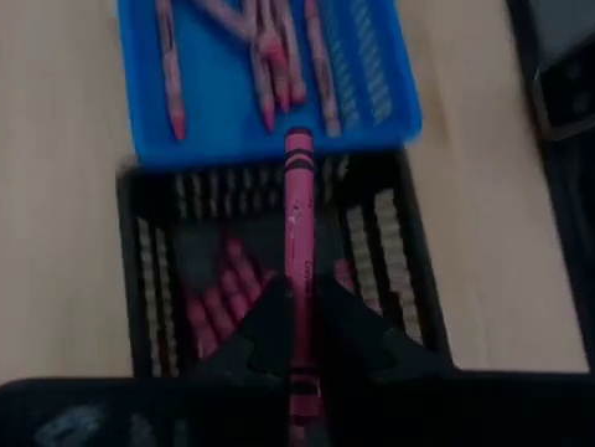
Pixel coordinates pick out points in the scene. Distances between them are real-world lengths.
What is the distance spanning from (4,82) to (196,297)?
143mm

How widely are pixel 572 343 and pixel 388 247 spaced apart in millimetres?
134

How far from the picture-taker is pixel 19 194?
179 millimetres

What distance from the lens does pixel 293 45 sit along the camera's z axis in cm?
21.5

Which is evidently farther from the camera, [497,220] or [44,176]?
[497,220]

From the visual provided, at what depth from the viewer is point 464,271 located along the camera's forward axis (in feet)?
0.730

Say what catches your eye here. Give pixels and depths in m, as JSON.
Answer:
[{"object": "magenta crayon", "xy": [299, 224], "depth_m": 0.105}]

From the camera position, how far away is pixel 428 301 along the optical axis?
15.8 cm

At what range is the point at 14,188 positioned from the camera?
0.587ft

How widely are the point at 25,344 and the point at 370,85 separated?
0.642 feet

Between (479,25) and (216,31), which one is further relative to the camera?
(479,25)

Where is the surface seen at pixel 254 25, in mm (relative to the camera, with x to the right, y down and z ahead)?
(-23, -104, 211)

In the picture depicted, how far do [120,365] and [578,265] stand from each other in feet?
0.821

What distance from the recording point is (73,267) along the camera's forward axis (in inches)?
7.01

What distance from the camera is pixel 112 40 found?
0.669 feet

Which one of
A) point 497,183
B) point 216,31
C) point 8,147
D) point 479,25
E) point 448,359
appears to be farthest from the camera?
point 479,25

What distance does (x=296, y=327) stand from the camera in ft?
0.299

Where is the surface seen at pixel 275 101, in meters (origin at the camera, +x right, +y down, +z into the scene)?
(-0.012, -0.064, 0.211)
